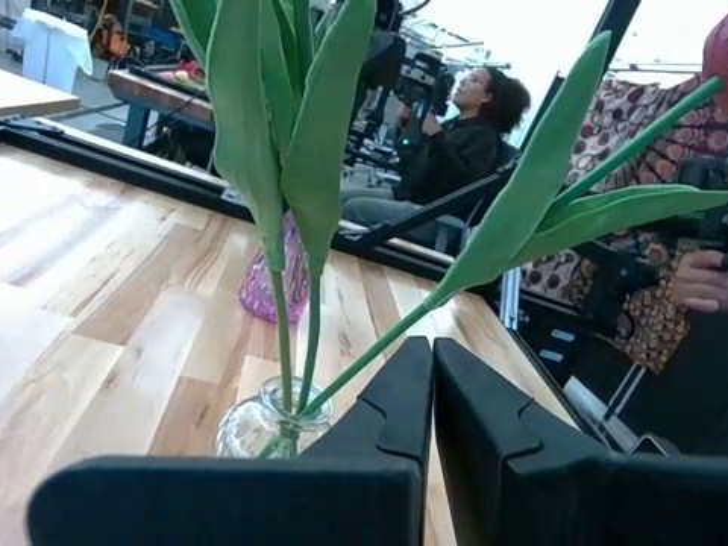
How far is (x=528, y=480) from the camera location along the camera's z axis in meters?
0.053

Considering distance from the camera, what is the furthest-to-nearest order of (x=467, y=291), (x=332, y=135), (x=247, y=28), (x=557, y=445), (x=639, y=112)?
(x=639, y=112), (x=467, y=291), (x=332, y=135), (x=247, y=28), (x=557, y=445)

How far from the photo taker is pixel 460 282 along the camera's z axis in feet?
0.626

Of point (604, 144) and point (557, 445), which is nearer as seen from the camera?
point (557, 445)

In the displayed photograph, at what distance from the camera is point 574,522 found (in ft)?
0.140

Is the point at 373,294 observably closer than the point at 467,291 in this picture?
Yes

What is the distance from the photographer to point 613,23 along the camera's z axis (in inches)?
27.14

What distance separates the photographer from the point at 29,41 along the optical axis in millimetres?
4326

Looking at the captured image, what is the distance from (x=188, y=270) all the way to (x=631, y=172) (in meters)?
2.938

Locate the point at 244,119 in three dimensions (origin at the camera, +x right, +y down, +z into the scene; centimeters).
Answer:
(-3.0, -3.9, 12.7)

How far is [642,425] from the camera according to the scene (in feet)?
7.880

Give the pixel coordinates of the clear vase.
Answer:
[263,428]

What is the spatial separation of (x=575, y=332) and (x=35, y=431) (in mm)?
832

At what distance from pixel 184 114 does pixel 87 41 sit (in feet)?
12.264

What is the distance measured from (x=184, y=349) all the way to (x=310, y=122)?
0.331m

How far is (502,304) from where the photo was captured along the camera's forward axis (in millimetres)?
784

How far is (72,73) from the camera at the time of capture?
14.658ft

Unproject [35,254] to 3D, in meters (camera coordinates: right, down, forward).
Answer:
(-0.300, -0.017, 0.463)
